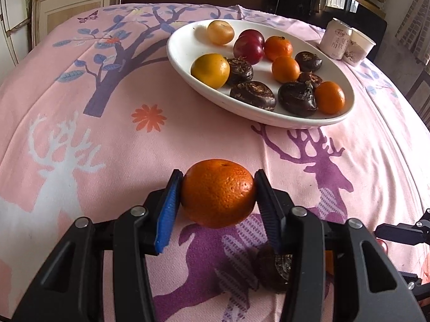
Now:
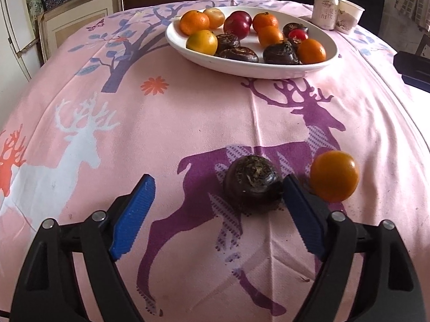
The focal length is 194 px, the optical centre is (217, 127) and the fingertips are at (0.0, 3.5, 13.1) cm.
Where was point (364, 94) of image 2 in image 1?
[371, 144]
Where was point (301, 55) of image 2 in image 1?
[319, 100]
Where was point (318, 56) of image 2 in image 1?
[337, 104]
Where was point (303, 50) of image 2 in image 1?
[323, 94]
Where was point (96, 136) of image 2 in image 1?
[76, 178]
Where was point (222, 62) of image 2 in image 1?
[238, 106]
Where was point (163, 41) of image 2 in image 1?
[161, 52]
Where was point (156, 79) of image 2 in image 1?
[152, 108]
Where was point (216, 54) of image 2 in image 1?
[228, 88]
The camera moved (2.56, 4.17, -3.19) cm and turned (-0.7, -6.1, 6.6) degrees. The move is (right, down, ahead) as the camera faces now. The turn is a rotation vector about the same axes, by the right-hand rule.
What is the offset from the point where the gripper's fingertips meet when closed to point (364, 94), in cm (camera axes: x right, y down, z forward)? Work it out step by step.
Same point in image 1: (371, 144)
Lens distortion: too large to triangulate
Estimated depth ≈ 21.1 cm
Right of the camera ≈ 20.5 cm
Down from the camera ≈ -4.6 cm
From the fingertips = (right, down, depth) − fingertips = (20.5, -4.6, 21.1) − (0.0, 3.5, 13.1) = (20.5, -8.1, 8.0) cm
Between the fingers? no
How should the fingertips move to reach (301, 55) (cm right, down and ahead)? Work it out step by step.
Same point in image 1: (319, 100)
Lens distortion: large, but it has little effect on this depth
With the camera's turn undone = (319, 100) rotated by (0.7, 6.1, -6.6) degrees = (343, 82)
Shift in x = 343 − 301 = 42 px
Pixels from centre = 343 − 217 = 126 px
Depth = (focal length × move right − pixels from centre × move ahead) / shift = (194 × 2.56 − 126 × (-3.19)) / 42 = (496.64 − (-401.94)) / 42 = 898.58 / 42 = 21.4 cm
Right of the camera ≈ 10.4 cm
Down from the camera ≈ -8.9 cm
From the fingertips = (right, down, depth) − fingertips = (10.4, -8.9, 21.4) − (0.0, 3.5, 13.1) = (10.4, -12.4, 8.3) cm
Between the fingers? no
